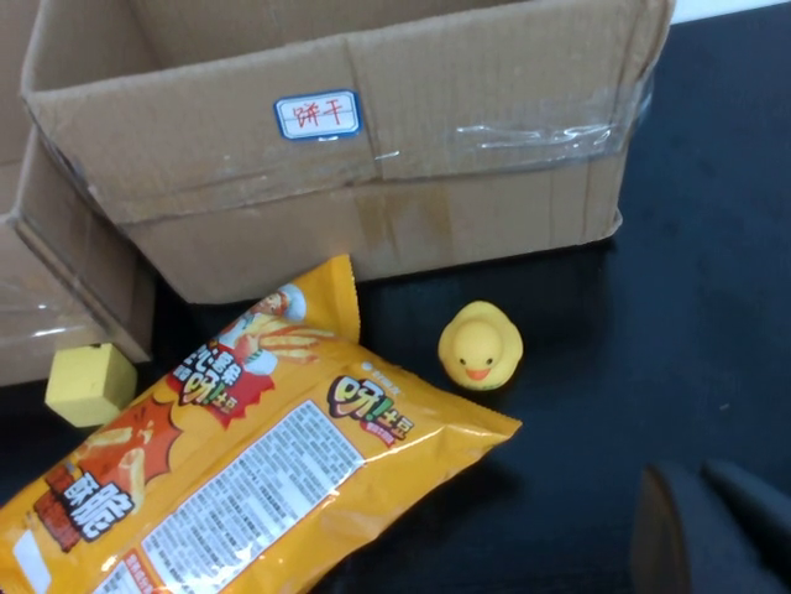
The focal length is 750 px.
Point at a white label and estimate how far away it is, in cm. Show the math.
Position in the image: (319, 116)
Edges: (279, 122), (358, 111)
Size in pixels = √((358 − 279)² + (122 − 111)²) = 80 px
Physical size ≈ 3.7 cm
Distance from the camera = focal length × physical size ÷ size in pixels = 750 × 3.7 ÷ 80 = 34.7 cm
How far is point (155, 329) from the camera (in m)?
0.488
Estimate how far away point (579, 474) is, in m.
0.398
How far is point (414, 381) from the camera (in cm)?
38.6
